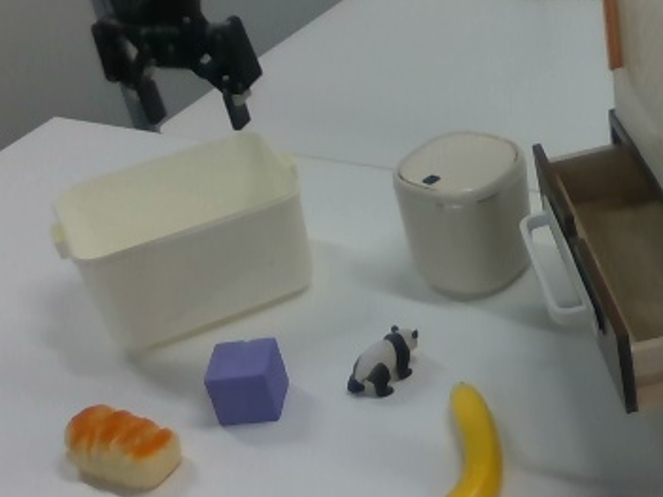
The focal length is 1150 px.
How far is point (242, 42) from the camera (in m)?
1.00
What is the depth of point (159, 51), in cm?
102.0
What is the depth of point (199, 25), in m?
1.00
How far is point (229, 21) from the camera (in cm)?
99.3
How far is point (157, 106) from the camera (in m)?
1.08
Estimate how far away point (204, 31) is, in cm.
99.7
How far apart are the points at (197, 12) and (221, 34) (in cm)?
3.4
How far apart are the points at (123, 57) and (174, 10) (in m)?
0.12
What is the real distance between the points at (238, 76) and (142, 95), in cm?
11.6
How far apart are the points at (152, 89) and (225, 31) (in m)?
0.13
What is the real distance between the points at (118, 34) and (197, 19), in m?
0.09
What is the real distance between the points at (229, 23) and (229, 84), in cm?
5.6
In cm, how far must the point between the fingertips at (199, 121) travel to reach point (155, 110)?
4.5
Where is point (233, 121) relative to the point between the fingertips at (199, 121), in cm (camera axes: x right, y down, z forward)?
3.9, 0.3, -2.9
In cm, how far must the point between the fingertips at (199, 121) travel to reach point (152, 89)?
5.3
